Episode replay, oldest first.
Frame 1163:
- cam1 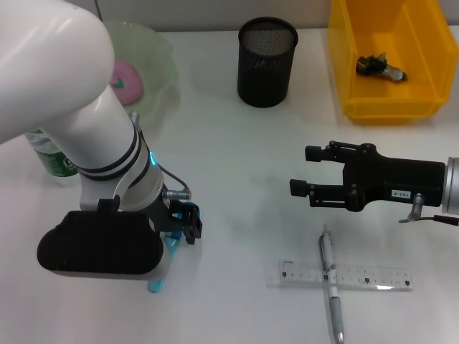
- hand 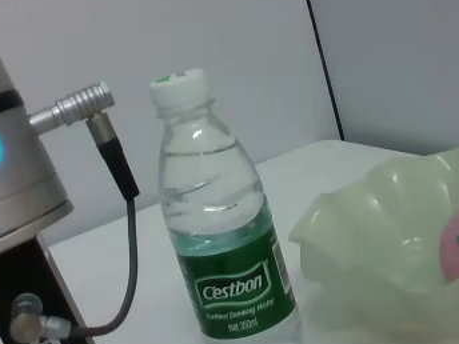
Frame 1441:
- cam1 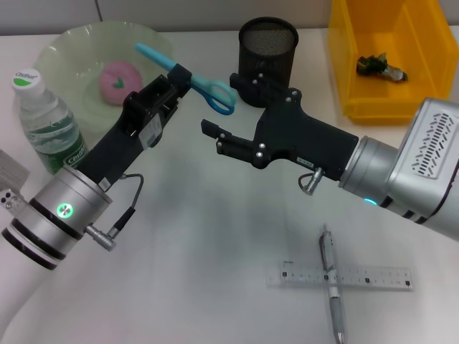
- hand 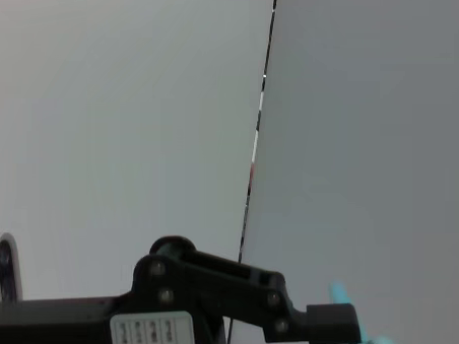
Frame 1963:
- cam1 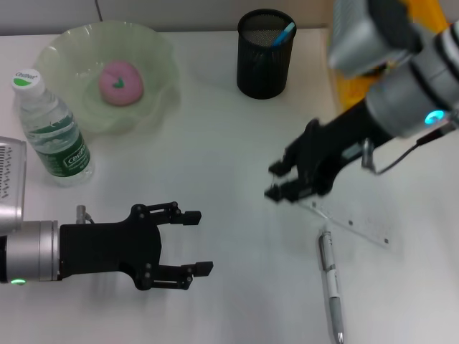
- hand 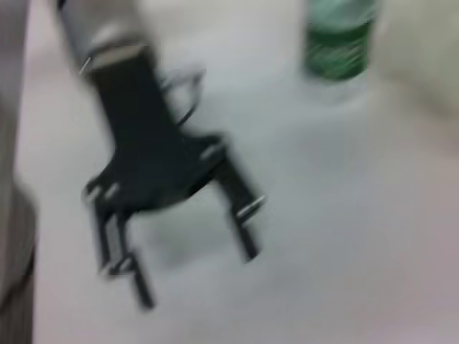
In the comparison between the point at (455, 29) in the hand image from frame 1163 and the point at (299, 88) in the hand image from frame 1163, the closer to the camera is the point at (455, 29) in the hand image from frame 1163.
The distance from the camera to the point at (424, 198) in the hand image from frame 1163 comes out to 57.0 cm.
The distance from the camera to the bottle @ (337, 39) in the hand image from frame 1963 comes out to 34.2 cm.
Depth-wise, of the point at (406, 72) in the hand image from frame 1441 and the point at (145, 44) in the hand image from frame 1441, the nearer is the point at (406, 72) in the hand image from frame 1441.
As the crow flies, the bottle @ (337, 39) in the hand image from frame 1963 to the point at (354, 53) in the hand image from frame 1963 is 2.4 cm.
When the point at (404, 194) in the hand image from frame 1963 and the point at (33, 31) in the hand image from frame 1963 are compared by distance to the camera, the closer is the point at (404, 194) in the hand image from frame 1963.
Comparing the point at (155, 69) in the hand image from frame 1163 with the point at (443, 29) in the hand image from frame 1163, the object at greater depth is the point at (155, 69) in the hand image from frame 1163.
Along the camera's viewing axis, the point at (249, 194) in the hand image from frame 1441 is 86.7 cm out.
